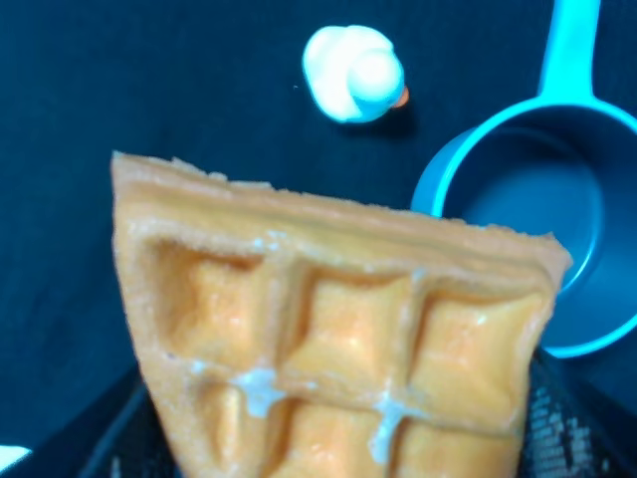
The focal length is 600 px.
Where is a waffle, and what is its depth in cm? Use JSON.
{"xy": [328, 330], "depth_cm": 10.0}
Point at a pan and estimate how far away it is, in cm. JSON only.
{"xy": [537, 194], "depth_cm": 32.2}
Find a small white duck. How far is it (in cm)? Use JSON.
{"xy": [353, 73], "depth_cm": 28.1}
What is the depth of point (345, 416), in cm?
9.7
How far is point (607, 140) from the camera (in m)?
0.289
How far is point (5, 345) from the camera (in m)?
0.307
